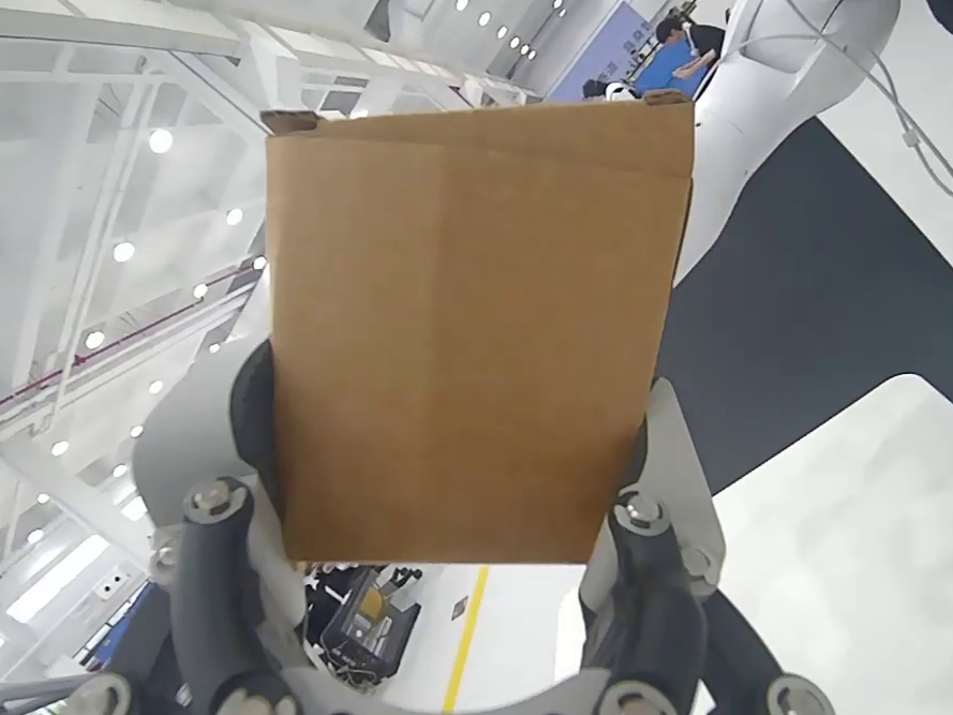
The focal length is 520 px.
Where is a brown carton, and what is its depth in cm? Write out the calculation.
Position in the image: (473, 273)
Endpoints: (272, 331), (660, 331)
Size in pixels = 660 - 272 = 388 px
Real size ≈ 7.8 cm
Distance = focal length × real size / size in pixels = 520 × 7.8 / 388 = 10.5 cm
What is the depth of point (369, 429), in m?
0.10
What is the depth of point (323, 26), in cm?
491.7
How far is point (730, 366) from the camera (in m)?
1.13
